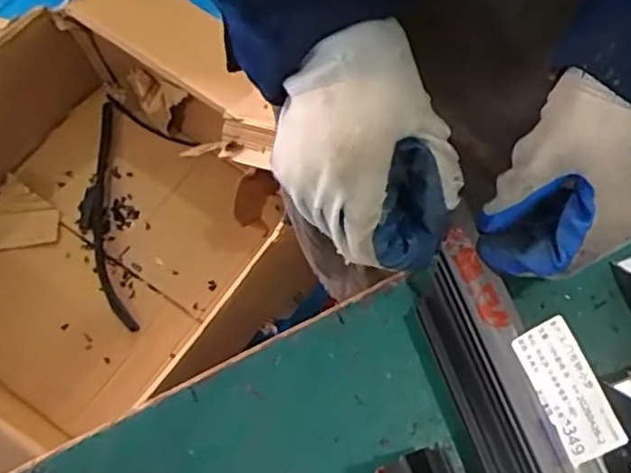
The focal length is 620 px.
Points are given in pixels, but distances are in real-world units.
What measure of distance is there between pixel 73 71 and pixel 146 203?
299 millimetres

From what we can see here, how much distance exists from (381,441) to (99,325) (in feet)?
3.24

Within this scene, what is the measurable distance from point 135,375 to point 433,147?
1013 mm

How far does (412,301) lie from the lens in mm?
399

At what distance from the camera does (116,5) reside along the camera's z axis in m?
1.30

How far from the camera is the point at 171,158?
1.36 m

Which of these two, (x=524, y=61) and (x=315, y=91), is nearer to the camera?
(x=315, y=91)

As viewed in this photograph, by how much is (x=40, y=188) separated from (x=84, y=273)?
206mm

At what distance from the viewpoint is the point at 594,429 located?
0.28 meters

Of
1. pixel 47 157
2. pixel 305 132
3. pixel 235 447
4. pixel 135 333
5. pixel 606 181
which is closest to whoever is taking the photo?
pixel 606 181

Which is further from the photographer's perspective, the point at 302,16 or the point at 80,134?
the point at 80,134

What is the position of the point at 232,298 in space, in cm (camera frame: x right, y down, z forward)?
(-12.3, 10.0, 98.6)

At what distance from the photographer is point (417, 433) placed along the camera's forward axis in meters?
0.37

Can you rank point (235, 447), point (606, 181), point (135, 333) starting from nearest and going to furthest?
point (606, 181) → point (235, 447) → point (135, 333)

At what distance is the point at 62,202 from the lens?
4.421ft

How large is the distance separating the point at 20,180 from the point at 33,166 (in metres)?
0.04

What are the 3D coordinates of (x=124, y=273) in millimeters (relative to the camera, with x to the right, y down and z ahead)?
(-358, 77, 1258)

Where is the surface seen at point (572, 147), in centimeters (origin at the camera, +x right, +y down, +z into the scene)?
(11.8, -4.0, 27.7)

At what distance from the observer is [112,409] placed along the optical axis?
1.15 m

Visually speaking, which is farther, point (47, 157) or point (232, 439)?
point (47, 157)

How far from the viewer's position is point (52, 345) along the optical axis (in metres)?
1.21

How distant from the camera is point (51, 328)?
1218 millimetres

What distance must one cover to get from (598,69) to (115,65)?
4.018 feet
